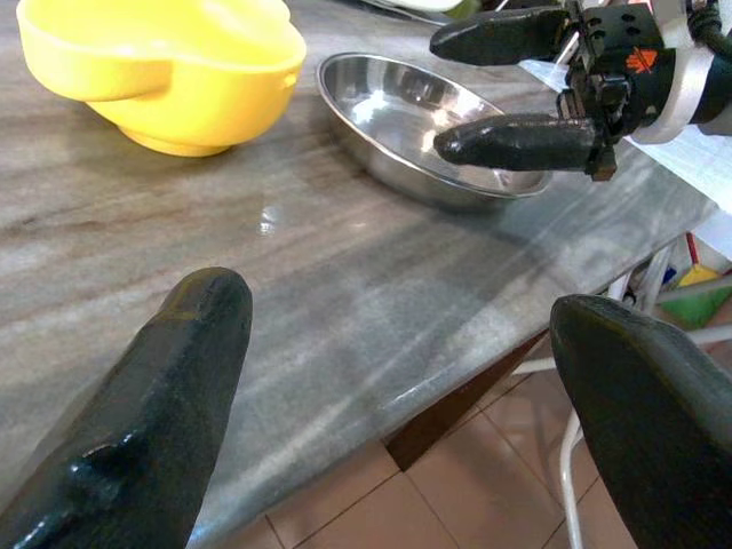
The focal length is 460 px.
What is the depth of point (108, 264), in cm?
16.2
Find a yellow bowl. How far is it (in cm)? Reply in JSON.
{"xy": [195, 77], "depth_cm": 17.3}
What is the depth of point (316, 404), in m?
0.156
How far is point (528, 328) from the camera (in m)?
0.228
